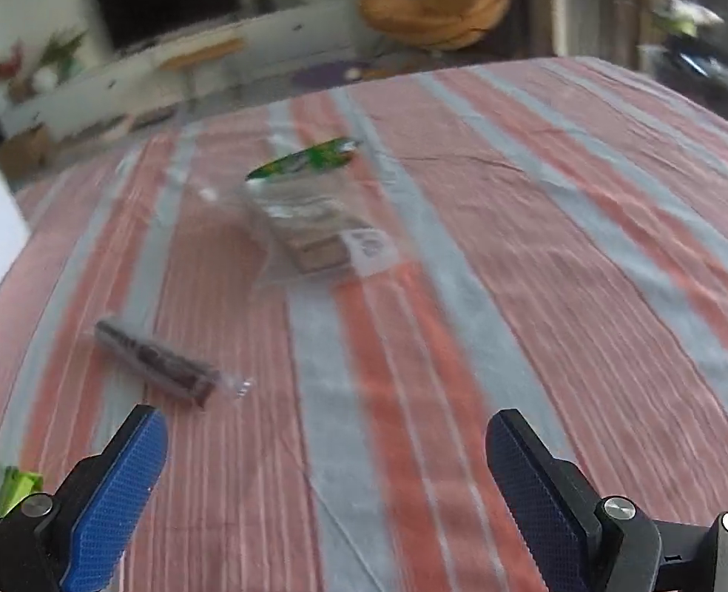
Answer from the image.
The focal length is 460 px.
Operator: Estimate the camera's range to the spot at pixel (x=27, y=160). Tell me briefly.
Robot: Estimated at 2124 mm.
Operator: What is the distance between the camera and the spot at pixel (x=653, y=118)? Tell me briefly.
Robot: Looks like 395 mm.
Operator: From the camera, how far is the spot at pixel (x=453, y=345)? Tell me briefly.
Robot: Roughly 219 mm.
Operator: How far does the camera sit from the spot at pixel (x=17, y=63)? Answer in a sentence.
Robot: That's 2076 mm.
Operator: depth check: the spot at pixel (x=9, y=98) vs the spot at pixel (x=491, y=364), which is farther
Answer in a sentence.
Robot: The spot at pixel (x=9, y=98), it's more distant.
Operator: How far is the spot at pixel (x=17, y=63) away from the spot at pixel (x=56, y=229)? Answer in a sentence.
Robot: That's roughly 2974 mm.
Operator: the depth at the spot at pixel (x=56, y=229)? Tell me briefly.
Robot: About 384 mm from the camera.
